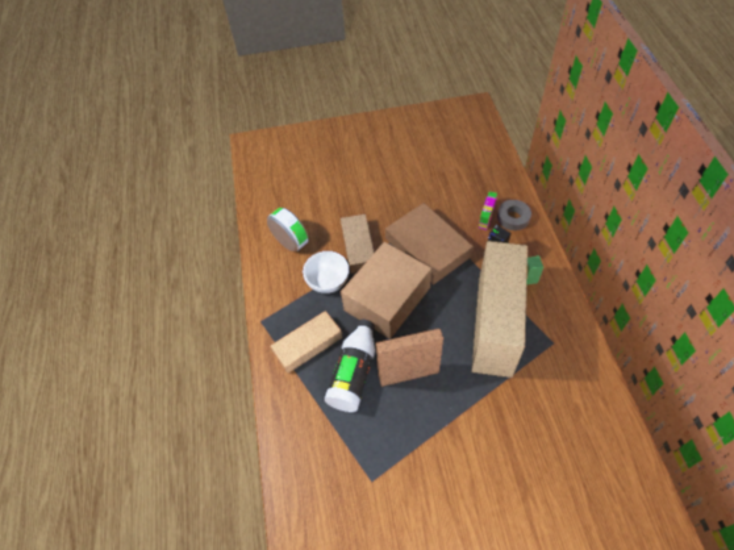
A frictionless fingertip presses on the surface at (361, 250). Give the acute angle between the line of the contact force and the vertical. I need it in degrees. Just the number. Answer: 0
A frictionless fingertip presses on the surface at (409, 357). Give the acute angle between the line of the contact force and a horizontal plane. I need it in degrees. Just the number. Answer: 0
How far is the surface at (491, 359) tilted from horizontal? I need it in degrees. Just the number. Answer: 90
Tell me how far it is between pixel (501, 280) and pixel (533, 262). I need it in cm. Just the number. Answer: 13
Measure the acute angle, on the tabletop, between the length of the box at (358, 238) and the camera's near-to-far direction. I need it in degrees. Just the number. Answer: 5
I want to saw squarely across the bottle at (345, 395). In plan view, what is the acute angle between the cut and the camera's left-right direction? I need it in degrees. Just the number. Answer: 21
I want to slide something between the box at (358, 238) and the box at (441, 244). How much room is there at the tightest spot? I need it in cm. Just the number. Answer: 3
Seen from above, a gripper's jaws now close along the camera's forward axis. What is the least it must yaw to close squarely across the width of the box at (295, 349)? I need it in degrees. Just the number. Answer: 35
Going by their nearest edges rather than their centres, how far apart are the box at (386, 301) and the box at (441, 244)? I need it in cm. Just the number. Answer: 1
